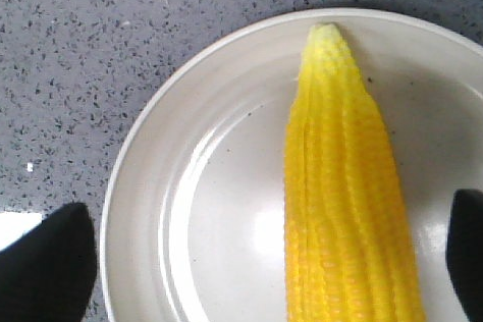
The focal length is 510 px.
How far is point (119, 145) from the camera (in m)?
0.24
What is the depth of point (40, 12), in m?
0.26
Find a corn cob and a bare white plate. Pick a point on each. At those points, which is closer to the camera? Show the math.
Corn cob: at (356, 315), depth ≈ 17.1 cm
Bare white plate: at (193, 247), depth ≈ 22.6 cm
Depths: 17.1 < 22.6
Closer to the camera: corn cob
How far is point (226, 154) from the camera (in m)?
0.22
